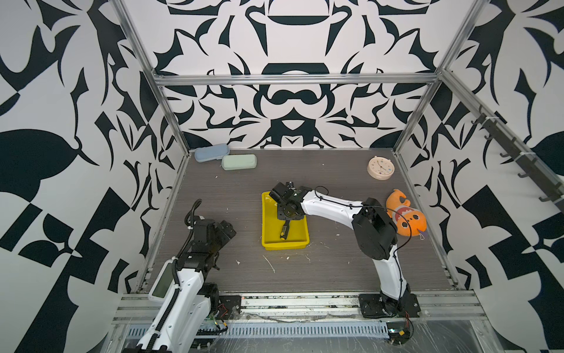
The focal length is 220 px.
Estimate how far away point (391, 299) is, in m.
0.648
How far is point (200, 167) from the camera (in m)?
1.181
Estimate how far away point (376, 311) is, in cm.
74.3
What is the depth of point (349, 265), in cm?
84.7
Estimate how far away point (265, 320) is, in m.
0.731
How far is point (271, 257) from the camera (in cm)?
86.5
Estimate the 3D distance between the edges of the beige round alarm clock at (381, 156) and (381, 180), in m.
0.140
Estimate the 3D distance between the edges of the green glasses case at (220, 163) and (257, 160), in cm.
19.1
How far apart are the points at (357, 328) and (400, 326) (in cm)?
14.5
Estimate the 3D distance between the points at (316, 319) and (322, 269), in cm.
16.1
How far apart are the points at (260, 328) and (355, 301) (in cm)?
33.5
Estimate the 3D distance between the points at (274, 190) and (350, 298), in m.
0.465
